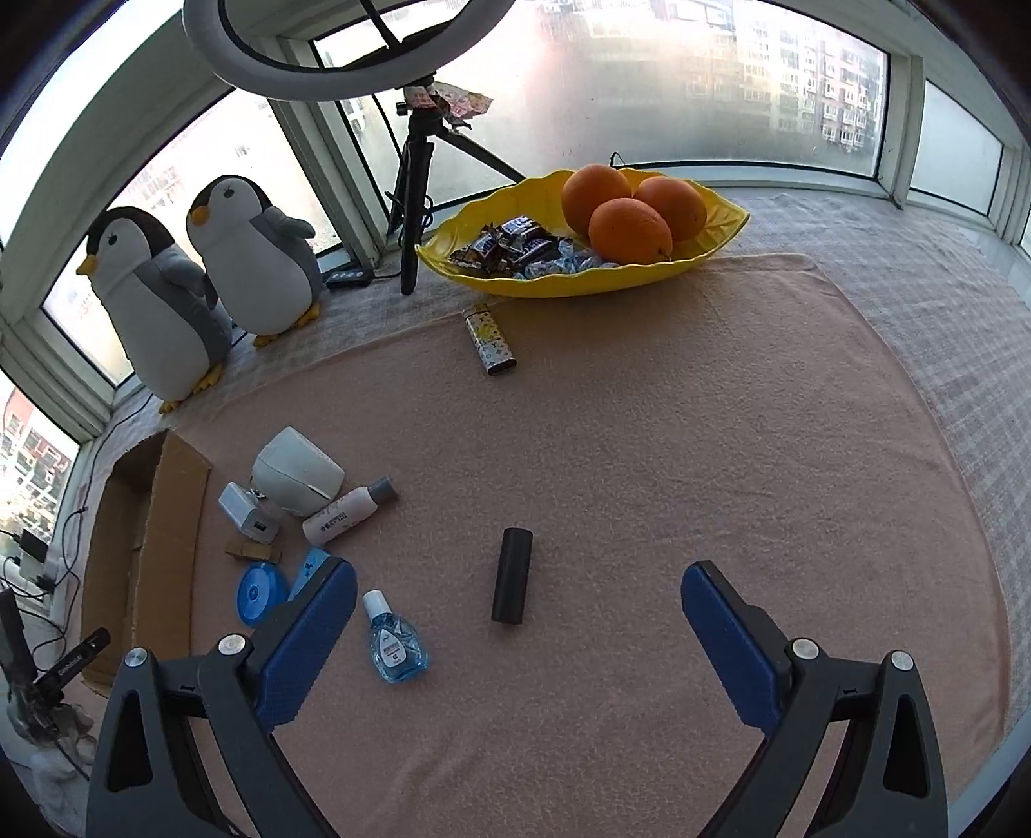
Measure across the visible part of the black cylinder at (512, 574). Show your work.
Actual span ≈ 5.3 cm
Opposite edges: (505, 624), (519, 527)
Apparent span = √((519 − 505)² + (624 − 527)²) = 98 px
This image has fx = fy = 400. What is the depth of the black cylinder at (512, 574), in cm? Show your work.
Distance from the camera = focal length × actual span / apparent span = 400 × 5.3 / 98 = 21.6 cm
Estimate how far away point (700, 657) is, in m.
0.170
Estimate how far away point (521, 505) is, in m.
0.236
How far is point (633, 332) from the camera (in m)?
0.289
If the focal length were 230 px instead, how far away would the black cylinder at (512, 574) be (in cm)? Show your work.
Distance from the camera = focal length × actual span / apparent span = 230 × 5.3 / 98 = 12.4 cm
